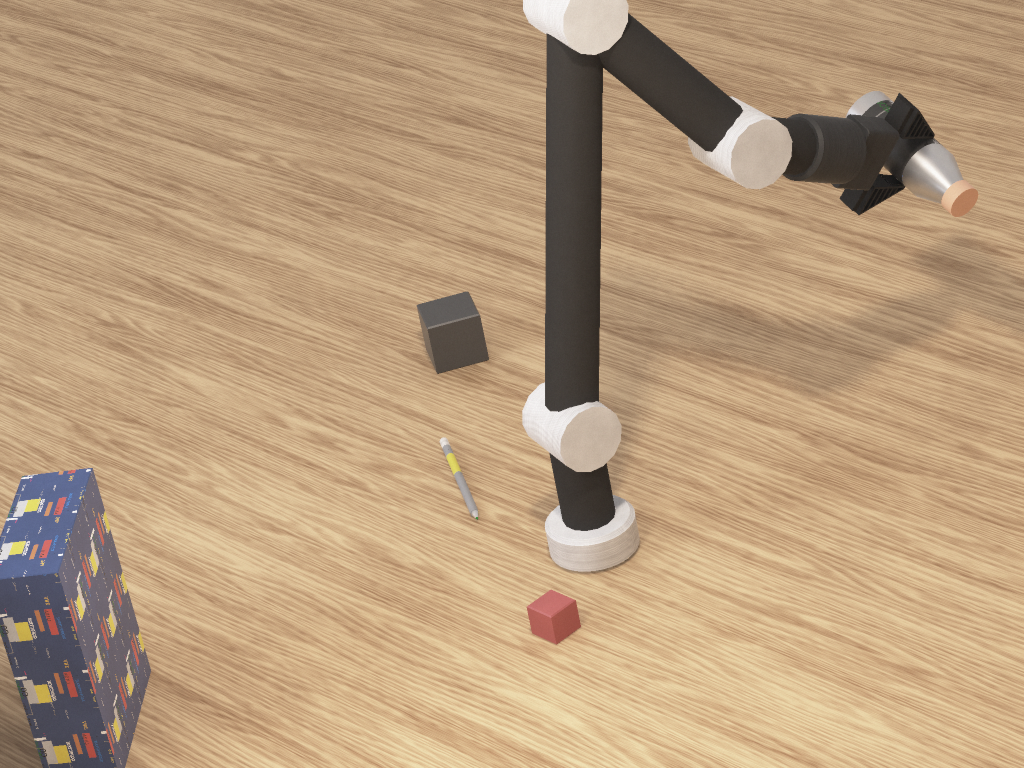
Q: What's the camera depth reading for the block at (452, 332)?
(A) 4.82m
(B) 7.94m
(C) 2.92m
A: C
Q: Is it more than 6m from the camera to the pen at (459, 477)?
(A) No
(B) Yes
A: A
Q: Give me the range from the camera to the bottle at (922, 163).
(A) 1.28m
(B) 2.61m
A: B
Q: The spot at pixel (932, 120) — depth?
(A) 2.03m
(B) 3.23m
A: B
Q: Which is nearer to the camera, would you say: the spot at pixel (118, 710) or the spot at pixel (443, 338)?
(A) the spot at pixel (443, 338)
(B) the spot at pixel (118, 710)
A: B
